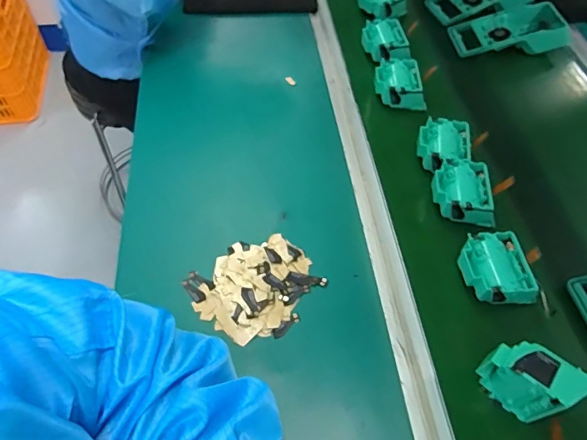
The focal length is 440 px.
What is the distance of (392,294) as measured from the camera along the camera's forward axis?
20.04 inches

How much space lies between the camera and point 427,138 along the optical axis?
2.014 ft

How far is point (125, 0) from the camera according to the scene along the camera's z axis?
60.7 centimetres

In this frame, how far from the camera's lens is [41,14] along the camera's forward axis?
1.728 metres

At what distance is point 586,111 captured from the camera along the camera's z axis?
0.769 meters

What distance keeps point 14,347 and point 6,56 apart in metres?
1.542

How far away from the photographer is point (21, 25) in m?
1.575

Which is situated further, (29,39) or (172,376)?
(29,39)

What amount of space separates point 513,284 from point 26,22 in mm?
1920

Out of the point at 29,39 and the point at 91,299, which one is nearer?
the point at 91,299

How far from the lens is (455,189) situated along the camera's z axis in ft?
1.830

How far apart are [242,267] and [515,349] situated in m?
0.285

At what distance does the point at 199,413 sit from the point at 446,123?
50.1 cm

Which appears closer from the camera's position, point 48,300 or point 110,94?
point 48,300

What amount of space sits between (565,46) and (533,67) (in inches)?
2.13

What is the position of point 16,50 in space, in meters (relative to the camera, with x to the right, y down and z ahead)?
(-0.987, -0.605, 1.497)

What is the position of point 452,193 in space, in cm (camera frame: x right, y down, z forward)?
(19.4, -3.3, 55.5)

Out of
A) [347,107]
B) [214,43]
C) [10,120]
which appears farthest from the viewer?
[10,120]

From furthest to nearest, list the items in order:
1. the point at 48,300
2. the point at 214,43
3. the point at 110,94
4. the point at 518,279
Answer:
the point at 110,94
the point at 214,43
the point at 518,279
the point at 48,300

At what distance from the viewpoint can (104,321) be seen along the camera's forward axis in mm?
326

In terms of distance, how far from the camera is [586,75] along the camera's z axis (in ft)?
2.564

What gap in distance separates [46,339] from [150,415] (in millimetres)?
100

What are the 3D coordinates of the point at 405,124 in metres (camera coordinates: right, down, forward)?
(0.169, -0.145, 0.682)
